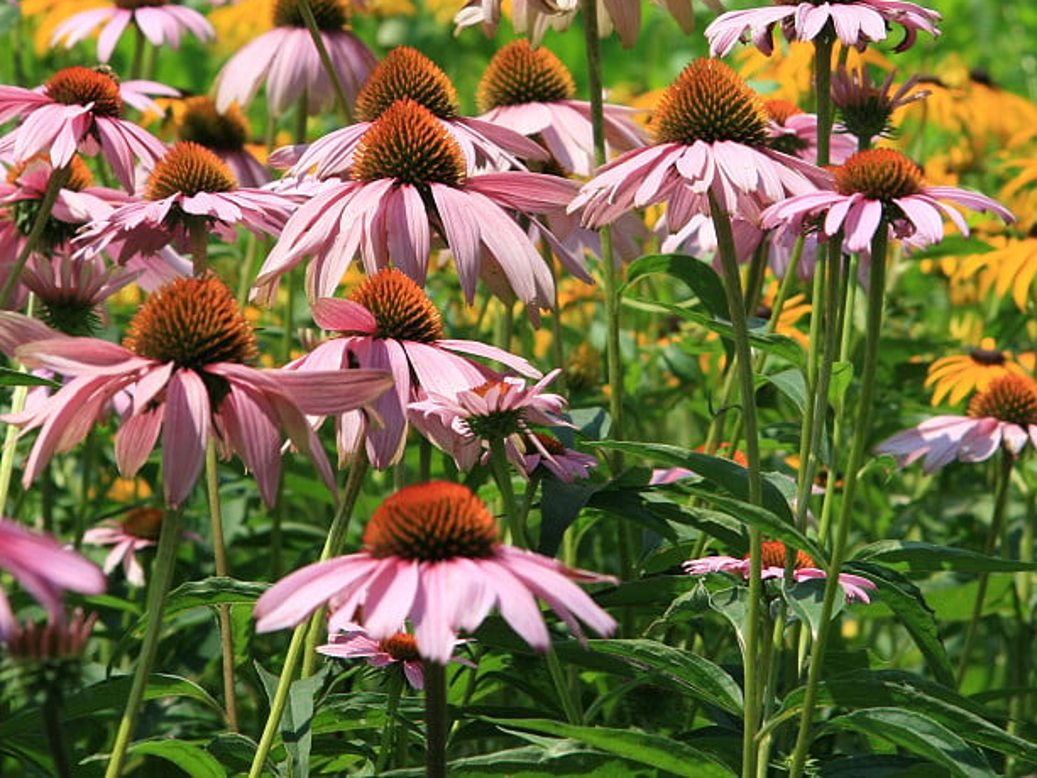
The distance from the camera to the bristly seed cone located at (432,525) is sixty-three centimetres.
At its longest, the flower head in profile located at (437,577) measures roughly eight centimetres.
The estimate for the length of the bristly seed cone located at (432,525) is three centimetres.
